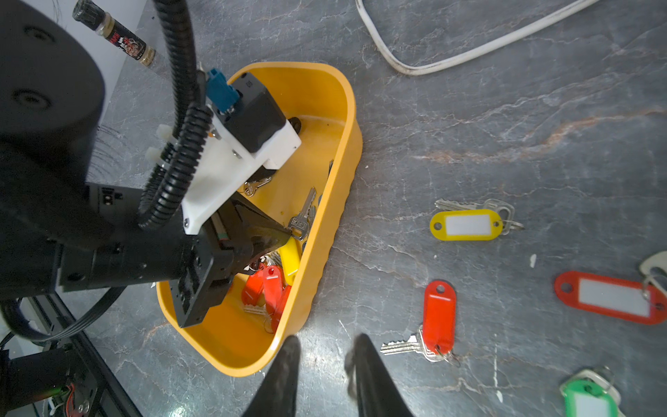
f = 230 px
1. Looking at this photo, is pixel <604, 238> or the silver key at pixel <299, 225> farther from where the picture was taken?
the silver key at pixel <299, 225>
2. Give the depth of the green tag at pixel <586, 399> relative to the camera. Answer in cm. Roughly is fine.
14 cm
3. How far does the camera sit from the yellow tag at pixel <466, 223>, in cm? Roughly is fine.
18 cm
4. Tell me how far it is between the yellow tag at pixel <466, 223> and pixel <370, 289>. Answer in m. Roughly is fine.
0.09 m
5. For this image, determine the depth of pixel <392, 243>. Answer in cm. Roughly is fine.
21 cm
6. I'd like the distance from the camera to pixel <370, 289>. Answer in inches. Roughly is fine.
8 in
